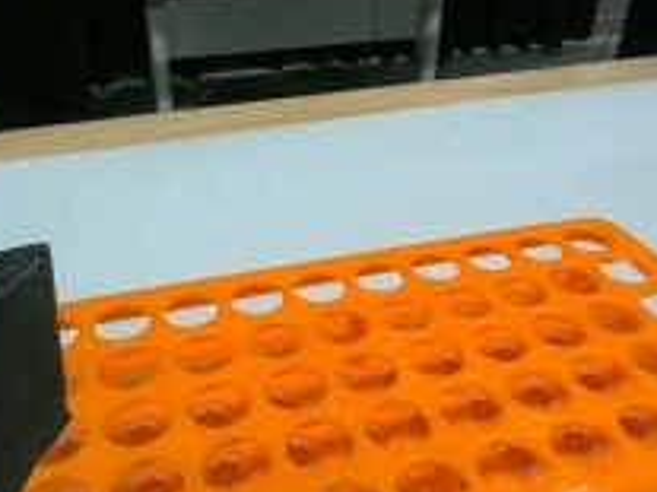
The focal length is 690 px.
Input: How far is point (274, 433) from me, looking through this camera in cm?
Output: Point (274, 433) lies at roughly 18.9 centimeters from the camera.
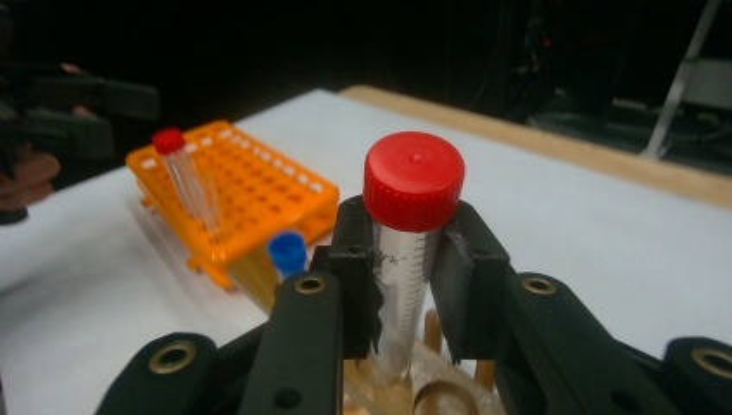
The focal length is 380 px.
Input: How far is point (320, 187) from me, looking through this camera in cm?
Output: Point (320, 187) lies at roughly 34.7 centimeters from the camera.
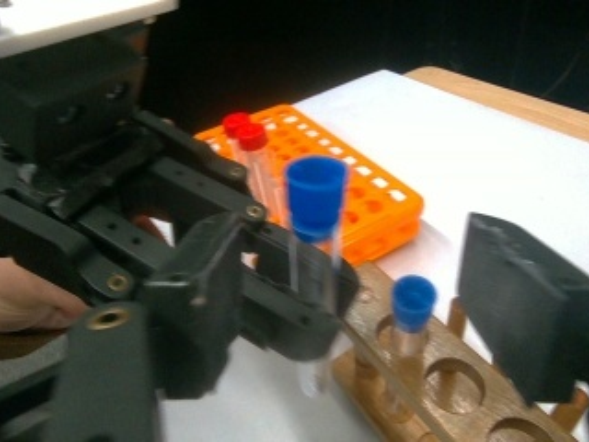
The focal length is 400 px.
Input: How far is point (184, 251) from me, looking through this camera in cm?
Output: Point (184, 251) lies at roughly 7.8 centimeters from the camera.
